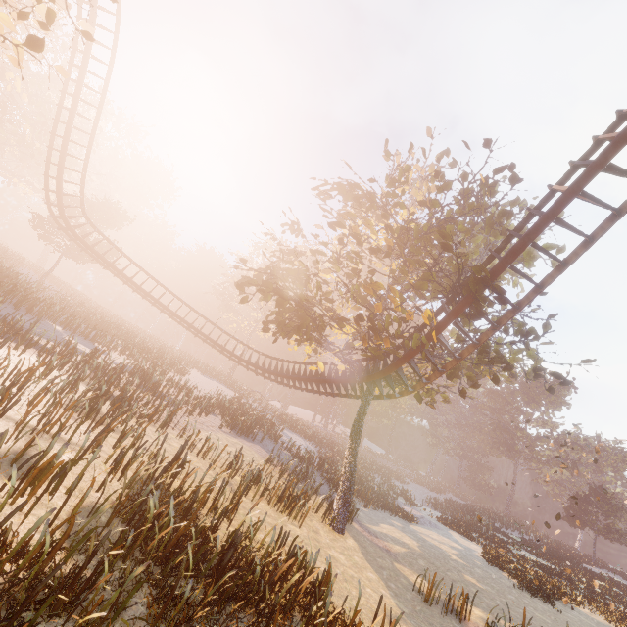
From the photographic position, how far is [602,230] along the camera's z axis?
9266 millimetres

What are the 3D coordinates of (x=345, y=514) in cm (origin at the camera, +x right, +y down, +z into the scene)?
(147, 929, 1447)

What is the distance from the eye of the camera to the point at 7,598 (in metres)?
4.09

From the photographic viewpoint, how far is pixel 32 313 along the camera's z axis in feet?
62.1

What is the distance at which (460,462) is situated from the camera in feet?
259

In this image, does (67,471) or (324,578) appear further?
(324,578)

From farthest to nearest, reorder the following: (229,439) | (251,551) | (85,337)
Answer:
(85,337), (229,439), (251,551)

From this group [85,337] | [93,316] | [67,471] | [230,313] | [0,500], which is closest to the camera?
[0,500]

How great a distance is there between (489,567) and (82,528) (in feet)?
78.5

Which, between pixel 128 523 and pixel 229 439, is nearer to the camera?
pixel 128 523

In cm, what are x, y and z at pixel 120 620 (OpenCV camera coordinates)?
(-294, 470, 479)

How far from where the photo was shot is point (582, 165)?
978cm

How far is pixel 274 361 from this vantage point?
5900cm

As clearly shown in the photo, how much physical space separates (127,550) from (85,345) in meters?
17.2

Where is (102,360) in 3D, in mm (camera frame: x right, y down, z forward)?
(-9681, 2134, 14375)

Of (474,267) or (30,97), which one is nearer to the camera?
(474,267)

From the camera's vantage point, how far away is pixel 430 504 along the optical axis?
43000 millimetres

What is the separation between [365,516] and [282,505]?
9.63 meters

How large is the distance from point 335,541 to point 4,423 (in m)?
12.1

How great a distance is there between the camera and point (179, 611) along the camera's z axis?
554 centimetres

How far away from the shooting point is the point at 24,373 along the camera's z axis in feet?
31.9

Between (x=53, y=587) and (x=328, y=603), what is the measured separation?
5.53m

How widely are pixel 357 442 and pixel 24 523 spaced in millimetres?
12864
